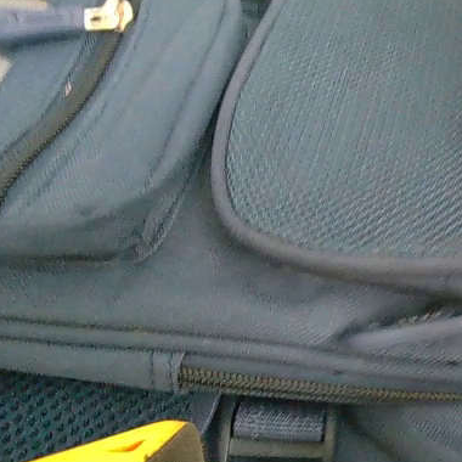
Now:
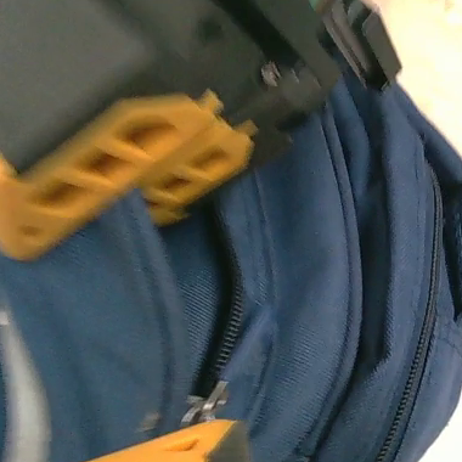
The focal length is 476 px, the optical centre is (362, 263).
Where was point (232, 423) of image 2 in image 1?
on the gripper
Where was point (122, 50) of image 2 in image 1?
out of view
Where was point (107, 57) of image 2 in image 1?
out of view
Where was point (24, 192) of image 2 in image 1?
out of view
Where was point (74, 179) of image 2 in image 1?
out of view
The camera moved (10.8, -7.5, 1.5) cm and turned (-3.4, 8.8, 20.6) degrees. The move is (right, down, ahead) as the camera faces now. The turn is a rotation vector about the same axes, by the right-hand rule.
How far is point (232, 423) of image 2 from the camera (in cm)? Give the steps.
In image 1: it moves with the camera, so can't triangulate
Depth ~ 9.1 cm
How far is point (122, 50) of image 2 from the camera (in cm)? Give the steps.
In image 1: out of view, so can't triangulate
Depth ~ 7.8 cm
